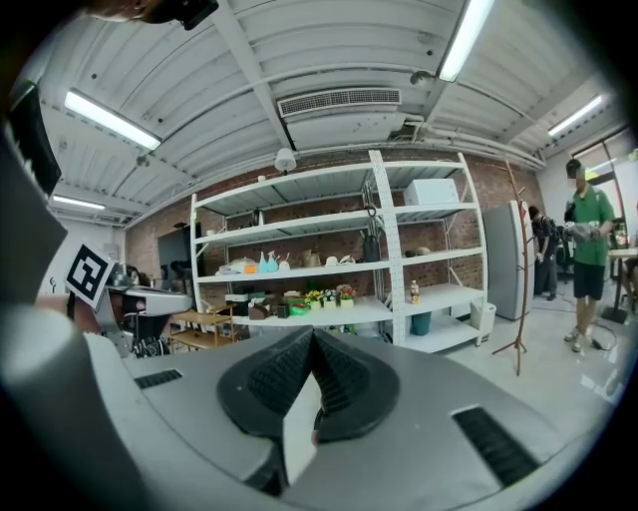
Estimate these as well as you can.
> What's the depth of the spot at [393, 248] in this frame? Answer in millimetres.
1103 millimetres
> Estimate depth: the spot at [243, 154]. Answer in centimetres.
198.9 centimetres
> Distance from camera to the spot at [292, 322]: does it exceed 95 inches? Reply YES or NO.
NO
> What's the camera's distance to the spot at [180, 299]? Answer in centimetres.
18.4 centimetres
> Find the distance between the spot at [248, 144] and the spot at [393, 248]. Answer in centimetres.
232.8 centimetres
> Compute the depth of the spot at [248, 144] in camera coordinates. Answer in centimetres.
180.1 centimetres
